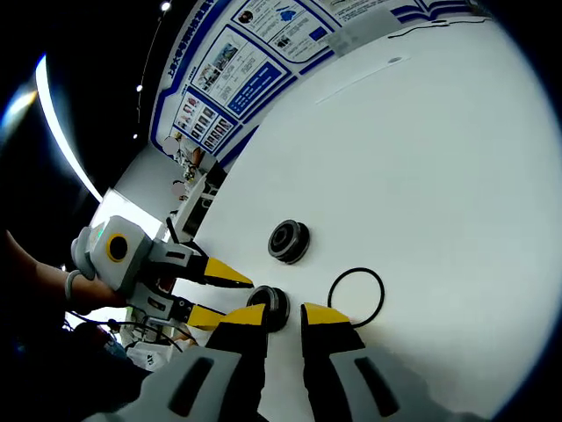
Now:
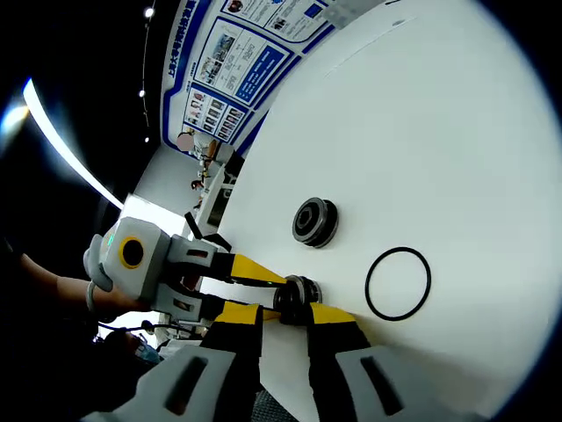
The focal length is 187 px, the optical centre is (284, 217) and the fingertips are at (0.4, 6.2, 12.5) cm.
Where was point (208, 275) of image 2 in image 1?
[183, 276]
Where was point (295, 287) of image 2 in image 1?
[267, 297]
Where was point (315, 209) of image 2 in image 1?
[290, 230]
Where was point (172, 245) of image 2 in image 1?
[153, 247]
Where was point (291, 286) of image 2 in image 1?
[263, 296]
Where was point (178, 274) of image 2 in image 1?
[155, 275]
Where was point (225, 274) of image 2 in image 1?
[199, 275]
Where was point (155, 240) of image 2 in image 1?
[139, 240]
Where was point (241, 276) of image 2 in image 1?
[213, 275]
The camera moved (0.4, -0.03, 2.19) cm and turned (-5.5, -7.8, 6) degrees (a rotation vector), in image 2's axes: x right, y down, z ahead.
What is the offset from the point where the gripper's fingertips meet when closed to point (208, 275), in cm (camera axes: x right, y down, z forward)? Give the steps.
In image 1: (183, 276)
Lens distortion: too large to triangulate
Estimated depth ~ 15.8 cm
Right of the camera ~ -7.1 cm
Down from the camera ~ 5.4 cm
From the fingertips = (right, down, depth) - fingertips = (-7.1, 5.4, 15.8) - (0.4, 6.2, 12.5) = (-7.5, -0.8, 3.3) cm
Between the fingers? no
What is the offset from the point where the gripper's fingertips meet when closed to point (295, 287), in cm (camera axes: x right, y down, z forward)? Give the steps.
In image 1: (267, 297)
Lens distortion: too large to triangulate
Estimated depth ~ 13.6 cm
Right of the camera ~ 0.8 cm
Down from the camera ~ 5.4 cm
From the fingertips = (right, down, depth) - fingertips = (0.8, 5.4, 13.6) - (0.4, 6.2, 12.5) = (0.4, -0.8, 1.1) cm
Between the fingers? maybe
